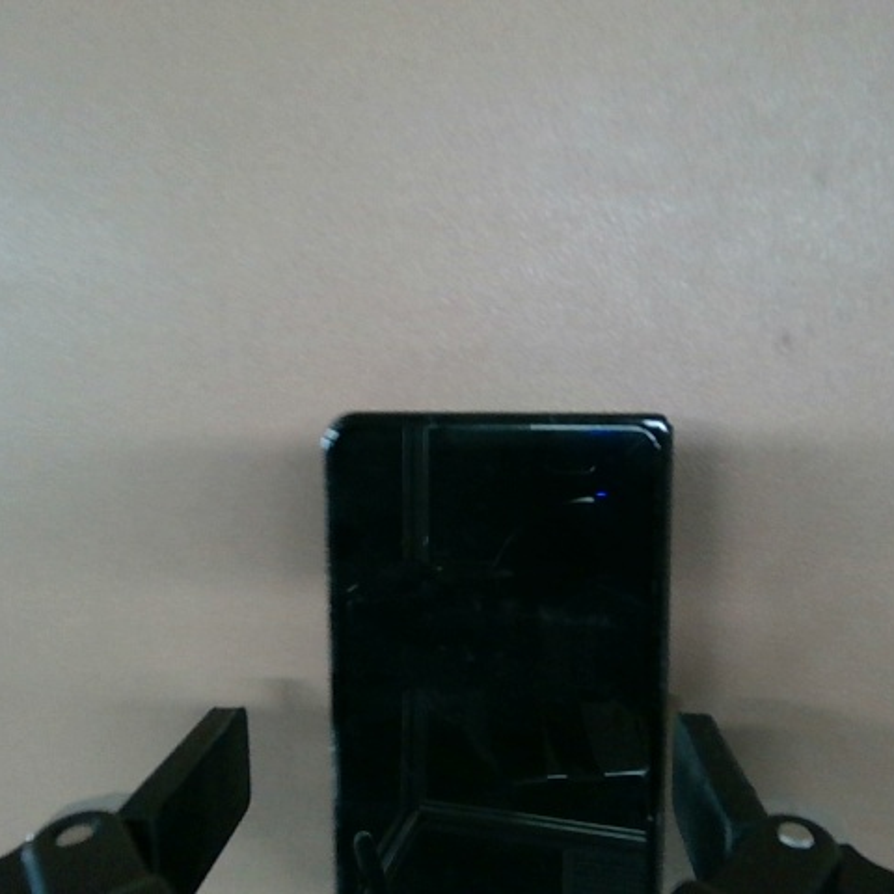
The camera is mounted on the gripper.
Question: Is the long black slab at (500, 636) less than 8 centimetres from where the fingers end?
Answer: Yes

